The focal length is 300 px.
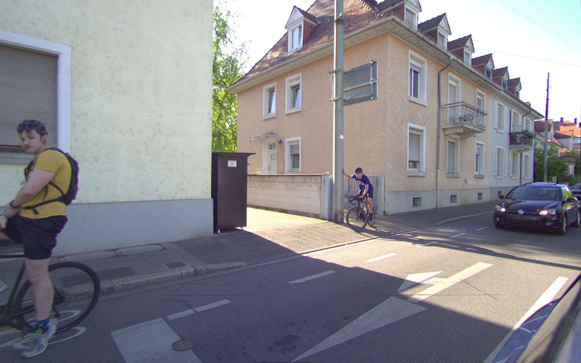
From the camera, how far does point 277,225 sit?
8.61 m

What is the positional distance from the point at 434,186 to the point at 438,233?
7.15 m

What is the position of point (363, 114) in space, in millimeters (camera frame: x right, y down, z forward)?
(3311, -2648, 12956)

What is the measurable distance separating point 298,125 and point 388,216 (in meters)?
7.08

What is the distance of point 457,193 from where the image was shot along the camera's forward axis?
16.7 metres

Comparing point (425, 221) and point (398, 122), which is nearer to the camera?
point (425, 221)

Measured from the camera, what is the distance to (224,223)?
24.7ft

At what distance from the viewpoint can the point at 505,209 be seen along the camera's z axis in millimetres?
9363

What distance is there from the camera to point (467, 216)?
40.2 feet

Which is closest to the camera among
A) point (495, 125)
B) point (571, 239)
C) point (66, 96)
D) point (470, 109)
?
point (66, 96)

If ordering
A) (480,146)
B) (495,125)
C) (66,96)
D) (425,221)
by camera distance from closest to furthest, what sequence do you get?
1. (66,96)
2. (425,221)
3. (480,146)
4. (495,125)

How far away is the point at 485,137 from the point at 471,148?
107 inches

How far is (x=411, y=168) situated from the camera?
1391 cm

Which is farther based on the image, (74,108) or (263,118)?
(263,118)

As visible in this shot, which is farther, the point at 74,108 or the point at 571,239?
the point at 571,239

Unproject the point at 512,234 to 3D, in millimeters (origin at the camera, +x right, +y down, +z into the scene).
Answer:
(6388, 1534, 8509)

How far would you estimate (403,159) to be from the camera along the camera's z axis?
12937mm

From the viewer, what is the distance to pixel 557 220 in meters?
8.54

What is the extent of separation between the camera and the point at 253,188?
13312mm

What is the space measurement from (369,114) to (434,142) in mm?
4453

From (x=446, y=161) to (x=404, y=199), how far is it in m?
4.63

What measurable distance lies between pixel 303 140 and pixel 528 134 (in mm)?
19206

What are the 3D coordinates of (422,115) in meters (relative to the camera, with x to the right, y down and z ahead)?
(6.36, -2.80, 14.03)
